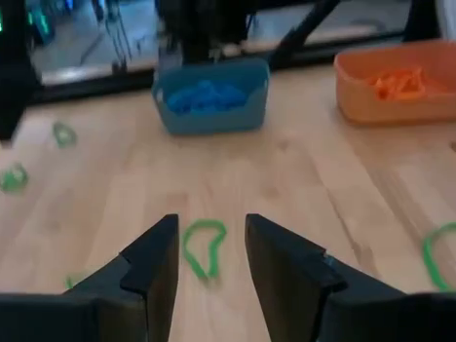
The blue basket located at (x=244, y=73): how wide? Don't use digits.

Six inches.

